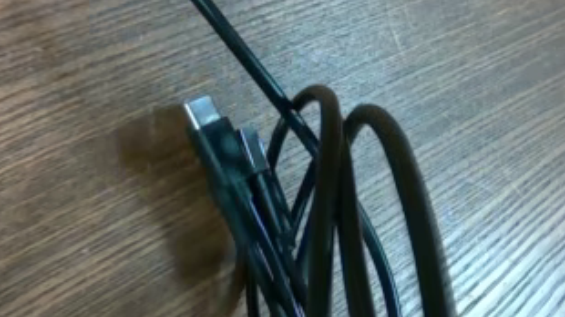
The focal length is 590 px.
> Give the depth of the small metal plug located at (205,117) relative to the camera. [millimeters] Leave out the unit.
159
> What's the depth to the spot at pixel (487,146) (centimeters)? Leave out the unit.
22.2
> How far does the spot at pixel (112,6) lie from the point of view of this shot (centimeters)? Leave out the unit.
15.3
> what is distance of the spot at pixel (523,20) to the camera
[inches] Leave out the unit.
9.3
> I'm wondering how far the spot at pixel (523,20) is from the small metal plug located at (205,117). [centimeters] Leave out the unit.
14.7
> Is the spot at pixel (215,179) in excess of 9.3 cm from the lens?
Yes
